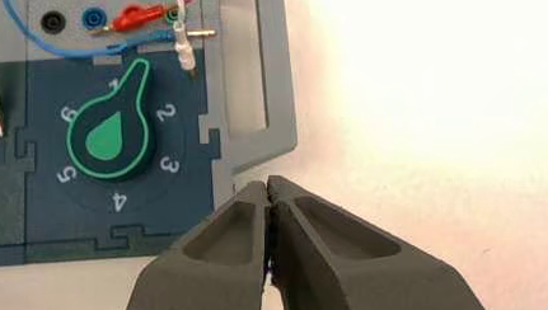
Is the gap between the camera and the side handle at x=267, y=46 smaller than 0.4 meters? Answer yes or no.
yes

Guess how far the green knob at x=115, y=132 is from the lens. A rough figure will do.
about 0.27 meters

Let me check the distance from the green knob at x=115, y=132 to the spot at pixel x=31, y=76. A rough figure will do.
about 0.06 meters

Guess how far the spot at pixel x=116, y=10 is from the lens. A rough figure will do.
about 0.29 meters

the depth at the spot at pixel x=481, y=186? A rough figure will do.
about 0.38 meters

